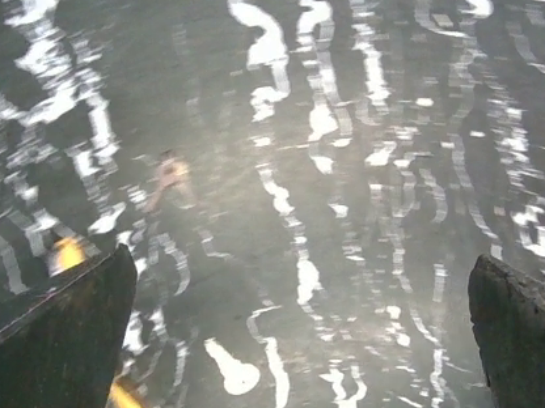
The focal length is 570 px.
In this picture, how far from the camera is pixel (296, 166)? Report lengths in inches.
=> approximately 15.3 inches
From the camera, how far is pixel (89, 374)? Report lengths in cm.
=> approximately 12.3 centimetres
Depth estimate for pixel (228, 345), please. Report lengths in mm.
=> approximately 377 millimetres
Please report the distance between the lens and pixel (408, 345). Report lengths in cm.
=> approximately 40.3 centimetres
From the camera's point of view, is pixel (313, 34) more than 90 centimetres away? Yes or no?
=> no
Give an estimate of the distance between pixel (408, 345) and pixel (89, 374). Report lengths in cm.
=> approximately 31.8 centimetres
